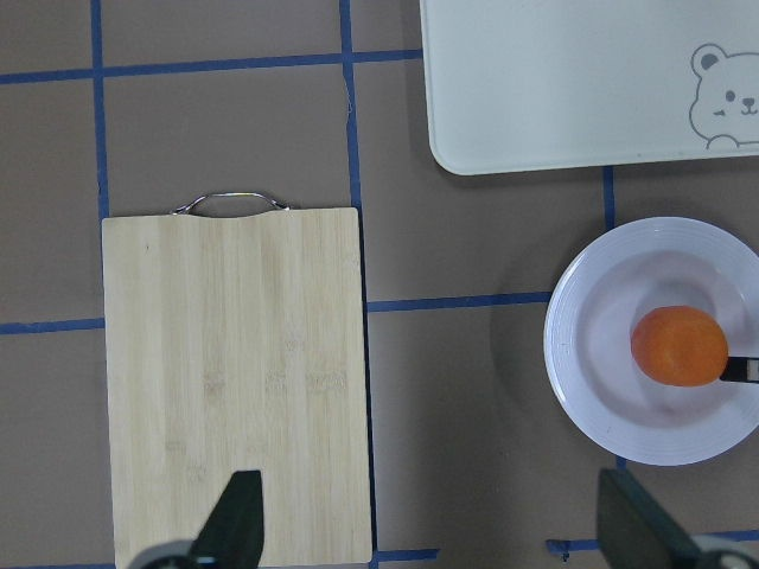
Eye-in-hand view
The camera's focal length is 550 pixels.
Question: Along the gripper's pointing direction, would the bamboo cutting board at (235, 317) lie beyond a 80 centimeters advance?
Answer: No.

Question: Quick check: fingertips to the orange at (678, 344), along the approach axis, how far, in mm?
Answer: 300 millimeters.

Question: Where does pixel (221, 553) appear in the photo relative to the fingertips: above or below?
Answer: Below.

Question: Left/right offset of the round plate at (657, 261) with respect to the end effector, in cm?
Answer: Right: 23.6 centimeters.

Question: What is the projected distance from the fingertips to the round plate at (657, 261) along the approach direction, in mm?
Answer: 351 millimeters.

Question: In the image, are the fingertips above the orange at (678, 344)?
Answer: No.

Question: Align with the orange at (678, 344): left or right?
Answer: Right.

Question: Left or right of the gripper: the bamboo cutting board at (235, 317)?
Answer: Left.

